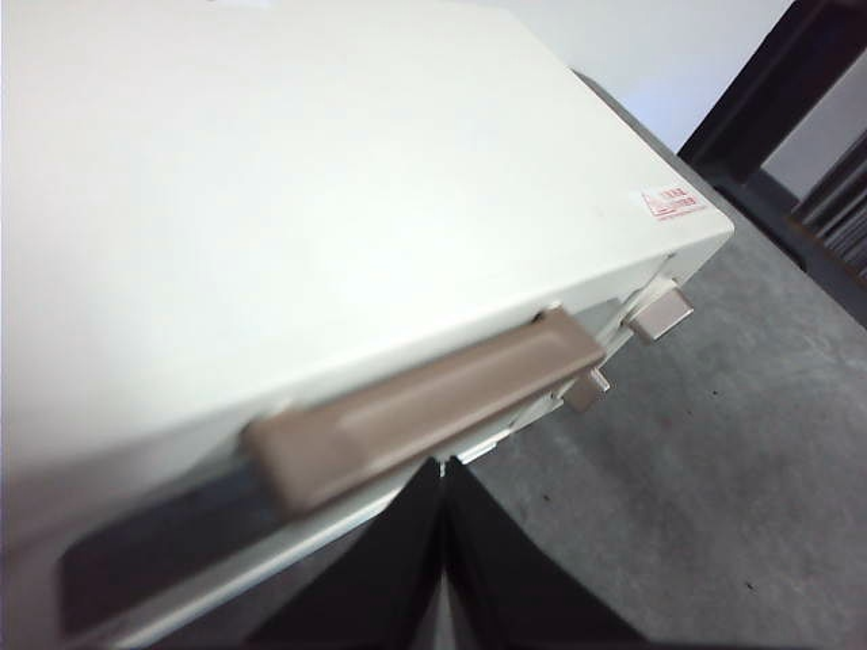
[request] Tell me how far the end effector's fingertips are from the beige handle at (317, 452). Give it in cm.
[reply] 4.9 cm
